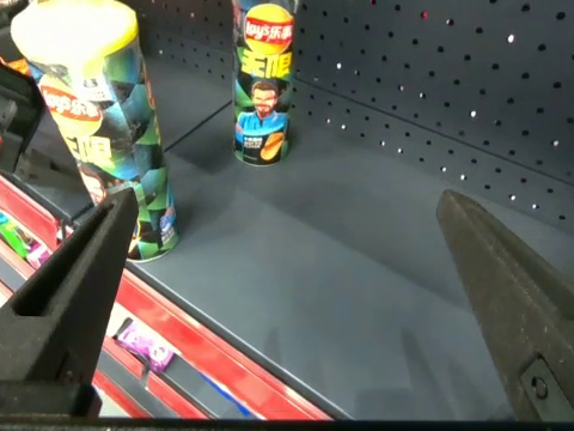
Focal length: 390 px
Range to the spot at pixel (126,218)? 11.4 cm
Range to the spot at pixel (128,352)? 69.8 cm
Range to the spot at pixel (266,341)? 31.5 cm
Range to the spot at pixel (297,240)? 38.5 cm
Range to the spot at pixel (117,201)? 11.2 cm
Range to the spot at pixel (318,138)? 49.2 cm
